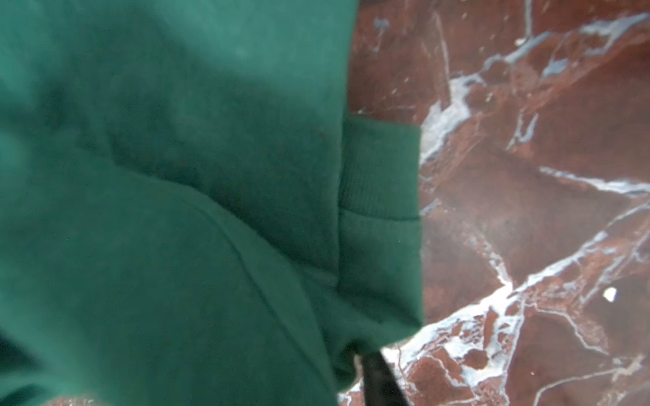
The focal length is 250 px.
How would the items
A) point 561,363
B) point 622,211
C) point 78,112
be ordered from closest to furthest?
point 78,112, point 622,211, point 561,363

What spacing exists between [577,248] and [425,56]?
0.334ft

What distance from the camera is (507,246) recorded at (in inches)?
4.22

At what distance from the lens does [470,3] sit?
0.265 ft

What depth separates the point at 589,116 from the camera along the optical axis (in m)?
0.092

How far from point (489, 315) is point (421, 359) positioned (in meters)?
0.038

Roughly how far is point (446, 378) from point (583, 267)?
0.263 ft

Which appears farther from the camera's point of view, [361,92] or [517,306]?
[517,306]

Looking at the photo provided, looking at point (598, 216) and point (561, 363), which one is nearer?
point (598, 216)

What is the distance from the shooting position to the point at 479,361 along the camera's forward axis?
127 millimetres

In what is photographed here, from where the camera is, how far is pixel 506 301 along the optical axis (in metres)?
0.116

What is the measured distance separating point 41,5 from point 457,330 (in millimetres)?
181

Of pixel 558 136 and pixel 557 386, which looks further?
pixel 557 386

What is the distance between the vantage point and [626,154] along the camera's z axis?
0.314ft

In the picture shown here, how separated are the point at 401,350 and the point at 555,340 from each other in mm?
77

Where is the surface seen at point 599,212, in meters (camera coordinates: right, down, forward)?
(0.113, 0.003, 0.103)

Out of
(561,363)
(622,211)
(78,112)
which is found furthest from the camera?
(561,363)

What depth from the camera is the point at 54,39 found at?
0.227ft

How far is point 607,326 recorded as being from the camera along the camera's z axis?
0.121 meters

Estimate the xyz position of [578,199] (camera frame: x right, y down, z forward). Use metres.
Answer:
(0.102, -0.002, 0.101)

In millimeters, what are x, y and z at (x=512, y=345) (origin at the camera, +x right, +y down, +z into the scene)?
(93, 66, 124)

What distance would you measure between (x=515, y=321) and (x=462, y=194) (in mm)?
70

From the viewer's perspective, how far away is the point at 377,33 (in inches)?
3.26
